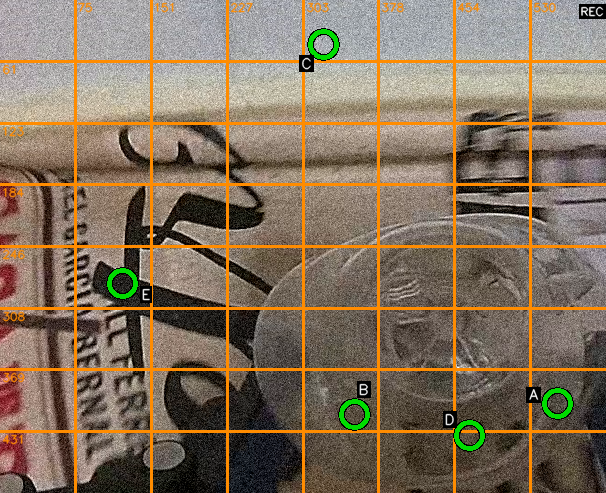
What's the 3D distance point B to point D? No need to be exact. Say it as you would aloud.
two centimetres
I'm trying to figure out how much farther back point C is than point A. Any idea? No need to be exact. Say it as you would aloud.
ten centimetres
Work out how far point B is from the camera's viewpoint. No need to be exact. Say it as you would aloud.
ten centimetres
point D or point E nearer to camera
point D
